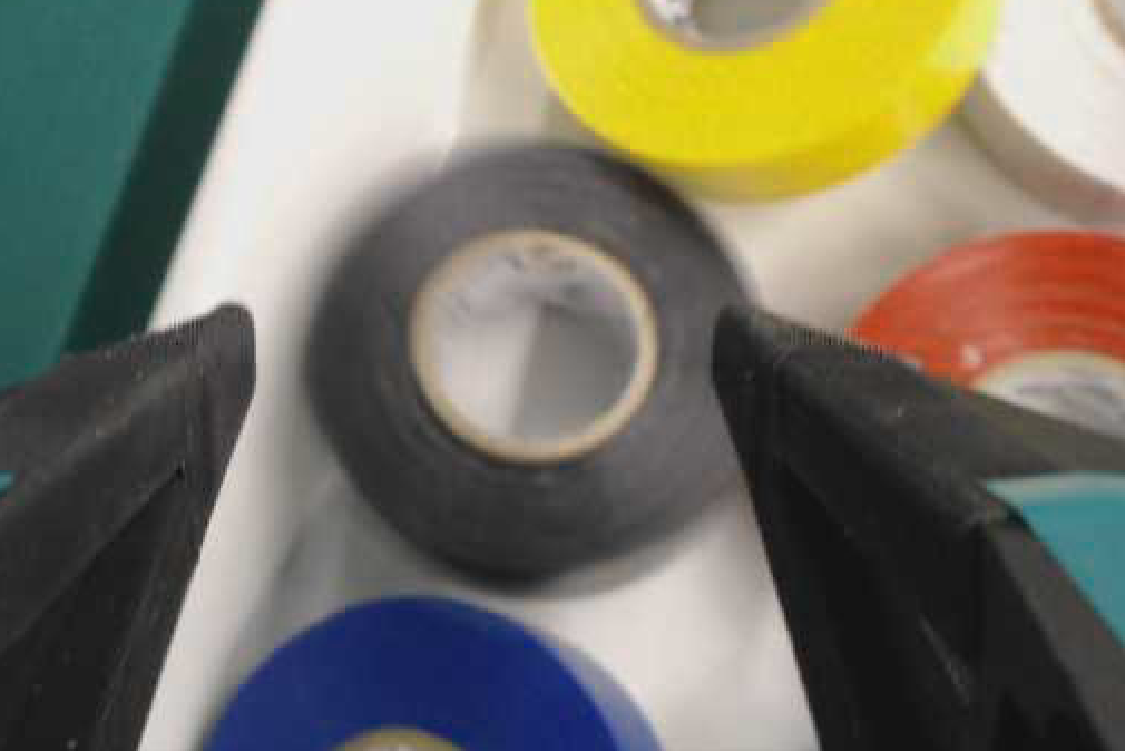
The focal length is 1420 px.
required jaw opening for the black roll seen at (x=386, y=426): 7.0 cm
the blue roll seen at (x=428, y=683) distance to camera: 19.8 cm
